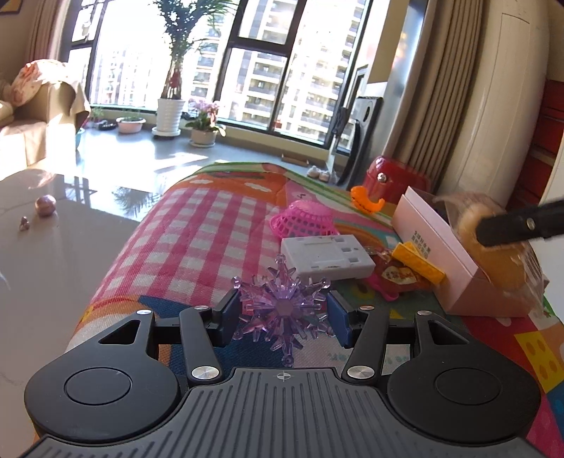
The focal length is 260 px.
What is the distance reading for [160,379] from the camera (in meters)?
0.053

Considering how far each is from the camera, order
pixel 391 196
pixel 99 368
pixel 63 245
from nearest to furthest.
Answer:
1. pixel 99 368
2. pixel 63 245
3. pixel 391 196

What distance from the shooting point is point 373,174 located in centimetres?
93.1

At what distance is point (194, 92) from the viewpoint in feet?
8.523

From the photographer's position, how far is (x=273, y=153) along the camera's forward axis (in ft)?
9.151

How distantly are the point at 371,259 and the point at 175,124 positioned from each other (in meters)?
2.780

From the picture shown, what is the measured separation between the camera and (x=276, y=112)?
275.7 centimetres

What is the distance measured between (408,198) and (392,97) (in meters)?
1.091

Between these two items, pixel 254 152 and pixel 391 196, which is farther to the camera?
pixel 254 152

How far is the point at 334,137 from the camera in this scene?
2.683 metres

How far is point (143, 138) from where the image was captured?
238.7cm

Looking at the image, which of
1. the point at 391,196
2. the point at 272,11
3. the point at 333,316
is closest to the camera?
the point at 333,316

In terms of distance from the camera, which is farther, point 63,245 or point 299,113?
point 299,113

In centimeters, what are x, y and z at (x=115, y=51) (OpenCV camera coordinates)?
(-214.3, -230.9, 223.2)

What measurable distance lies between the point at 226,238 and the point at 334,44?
120.26 inches

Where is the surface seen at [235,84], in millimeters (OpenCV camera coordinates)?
(-544, -1676, 2607)

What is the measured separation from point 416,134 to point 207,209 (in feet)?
3.630

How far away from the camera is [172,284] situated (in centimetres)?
17.5

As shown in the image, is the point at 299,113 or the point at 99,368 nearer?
the point at 99,368

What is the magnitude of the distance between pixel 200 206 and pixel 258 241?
0.277 feet

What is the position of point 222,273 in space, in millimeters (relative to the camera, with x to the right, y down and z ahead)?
(-47, 32, 201)

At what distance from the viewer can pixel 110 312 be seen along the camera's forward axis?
147mm

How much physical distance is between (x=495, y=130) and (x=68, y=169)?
215.9 cm
